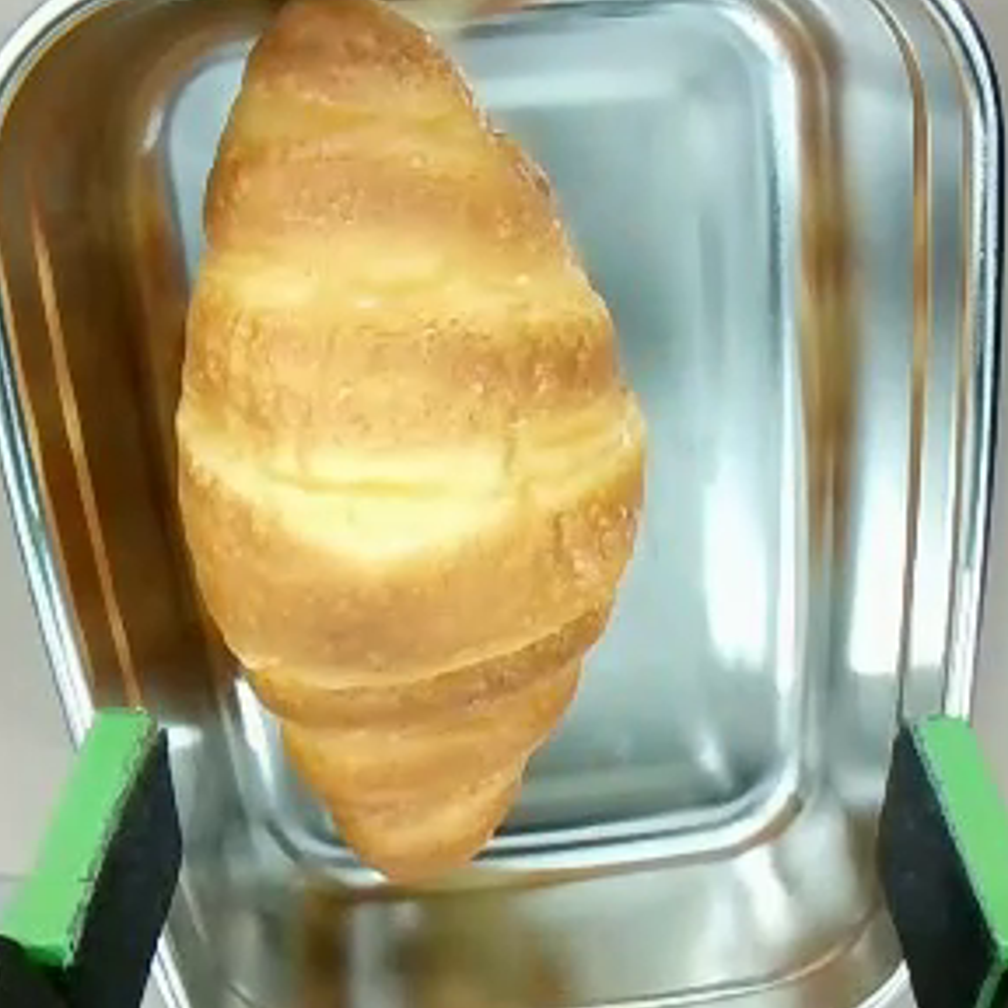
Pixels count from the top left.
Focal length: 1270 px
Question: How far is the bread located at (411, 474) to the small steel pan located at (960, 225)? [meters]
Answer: 0.077 m

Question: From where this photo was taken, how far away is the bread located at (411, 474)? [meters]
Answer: 0.160 m

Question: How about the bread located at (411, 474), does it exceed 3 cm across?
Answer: yes

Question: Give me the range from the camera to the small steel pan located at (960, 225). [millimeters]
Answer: 155 mm

